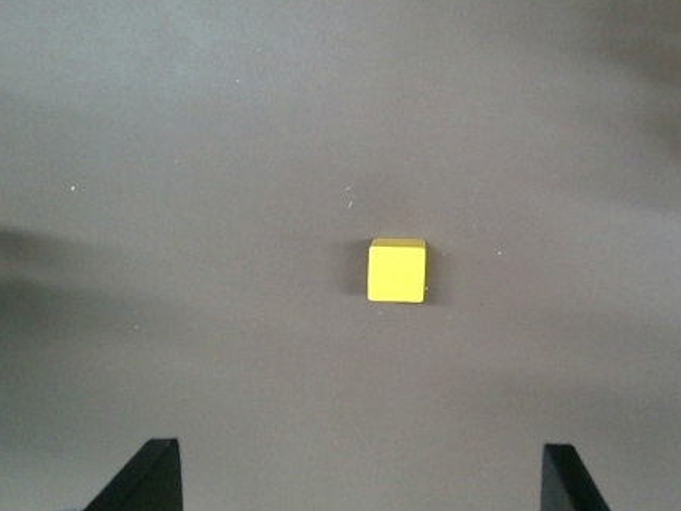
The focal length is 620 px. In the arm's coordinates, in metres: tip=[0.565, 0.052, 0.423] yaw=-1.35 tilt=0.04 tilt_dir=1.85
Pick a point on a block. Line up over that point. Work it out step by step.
Block: at (396, 269)
Spot straight below the gripper: (407, 253)
Gap right in the picture ≈ -0.009 m
Gap up in the picture ≈ -0.014 m
Picture right, in the arm's axes = (cos(yaw), sin(yaw)) = (cos(-1.35), sin(-1.35)) = (0.219, -0.976)
Picture up, in the arm's axes = (-sin(yaw), cos(yaw)) = (0.976, 0.219)
Move = gap right * picture right + gap up * picture up = -0.009 * (0.219, -0.976) + (-0.014) * (0.976, 0.219) = (-0.016, 0.006) m
Target = tip + move = (0.565, 0.052) + (-0.016, 0.006) = (0.549, 0.058) m
Length of the move = sqrt((-0.016)^2 + 0.006^2) = 0.017 m
Already lined up (within 0.02 m)? 0.017 < 0.02, so yes
